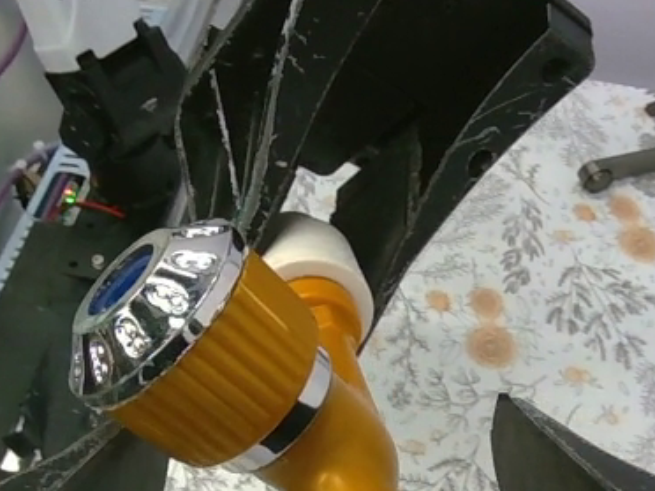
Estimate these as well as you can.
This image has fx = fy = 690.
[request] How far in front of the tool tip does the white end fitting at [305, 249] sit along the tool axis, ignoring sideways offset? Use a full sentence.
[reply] Along the tool axis, the white end fitting at [305, 249] sits beyond the tool tip by 5.8 centimetres.
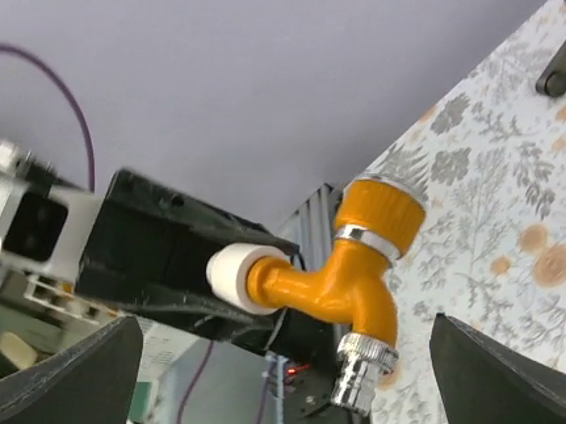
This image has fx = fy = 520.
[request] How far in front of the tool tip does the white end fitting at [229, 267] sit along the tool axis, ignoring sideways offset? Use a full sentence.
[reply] Along the tool axis, the white end fitting at [229, 267] sits beyond the tool tip by 9.6 centimetres.
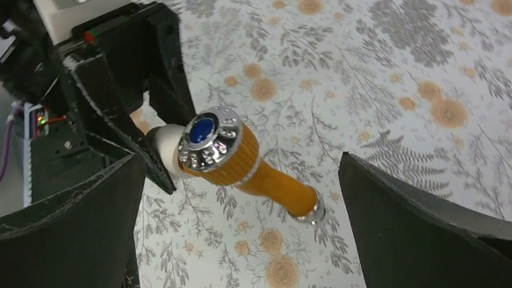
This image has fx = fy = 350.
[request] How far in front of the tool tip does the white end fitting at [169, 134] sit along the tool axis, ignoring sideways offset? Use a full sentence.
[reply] Along the tool axis, the white end fitting at [169, 134] sits beyond the tool tip by 7.8 centimetres.
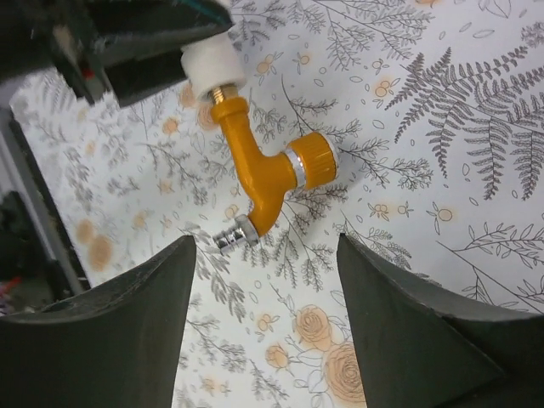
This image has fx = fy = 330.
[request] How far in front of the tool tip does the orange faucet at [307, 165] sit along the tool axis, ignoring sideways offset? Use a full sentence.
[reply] Along the tool axis, the orange faucet at [307, 165] sits beyond the tool tip by 8.1 centimetres.
